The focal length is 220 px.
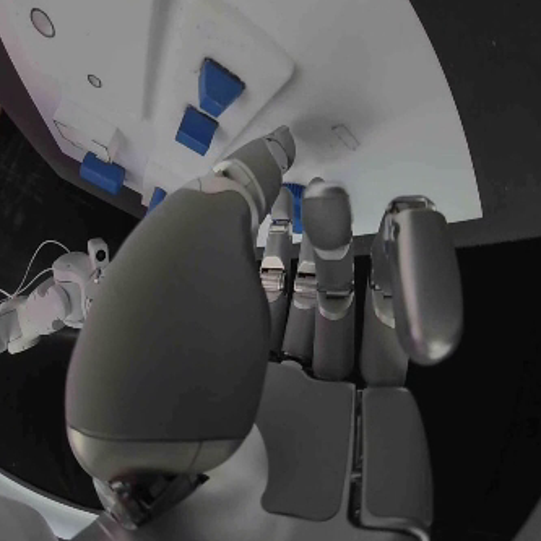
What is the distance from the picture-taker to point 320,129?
11.6cm

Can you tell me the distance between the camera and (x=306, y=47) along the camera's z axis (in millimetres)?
74

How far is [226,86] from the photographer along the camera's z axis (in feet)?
0.277

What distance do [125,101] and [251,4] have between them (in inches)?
4.20

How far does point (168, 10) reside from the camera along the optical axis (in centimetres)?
6.2

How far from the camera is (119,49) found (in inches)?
2.88

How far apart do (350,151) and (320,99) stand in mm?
38

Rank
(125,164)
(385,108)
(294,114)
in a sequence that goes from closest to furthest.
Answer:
(385,108) → (294,114) → (125,164)

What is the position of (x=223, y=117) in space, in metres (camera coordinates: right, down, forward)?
(-0.026, -0.072, 0.114)

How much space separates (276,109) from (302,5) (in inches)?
2.13

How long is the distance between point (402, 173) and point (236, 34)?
119mm

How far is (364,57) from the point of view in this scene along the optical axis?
0.070 meters

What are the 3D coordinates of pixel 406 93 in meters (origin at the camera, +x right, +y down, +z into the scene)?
(0.065, -0.061, 0.078)

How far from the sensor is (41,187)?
0.697 meters

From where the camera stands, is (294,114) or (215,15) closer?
(215,15)

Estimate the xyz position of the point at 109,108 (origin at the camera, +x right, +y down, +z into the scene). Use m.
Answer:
(-0.131, -0.105, 0.129)

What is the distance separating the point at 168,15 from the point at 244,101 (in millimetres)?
52

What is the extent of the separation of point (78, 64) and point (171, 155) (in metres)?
0.104

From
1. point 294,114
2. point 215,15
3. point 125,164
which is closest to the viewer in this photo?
point 215,15

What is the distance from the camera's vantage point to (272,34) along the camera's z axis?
0.233 ft

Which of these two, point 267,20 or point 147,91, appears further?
point 147,91

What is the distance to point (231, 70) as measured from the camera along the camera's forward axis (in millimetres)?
84

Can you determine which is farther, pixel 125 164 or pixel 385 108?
pixel 125 164
